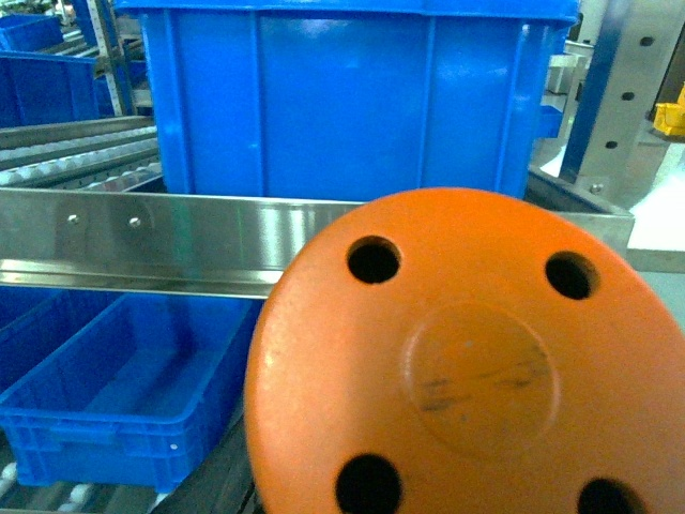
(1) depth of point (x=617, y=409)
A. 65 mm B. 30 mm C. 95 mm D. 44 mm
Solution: A
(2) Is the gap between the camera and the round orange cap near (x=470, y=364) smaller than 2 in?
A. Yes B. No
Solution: B
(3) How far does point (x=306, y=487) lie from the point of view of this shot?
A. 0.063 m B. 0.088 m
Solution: A
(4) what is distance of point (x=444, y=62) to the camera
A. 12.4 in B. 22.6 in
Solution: A
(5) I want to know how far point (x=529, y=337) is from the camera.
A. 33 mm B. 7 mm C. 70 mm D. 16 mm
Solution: C
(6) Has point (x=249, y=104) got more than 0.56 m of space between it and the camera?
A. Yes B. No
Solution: B
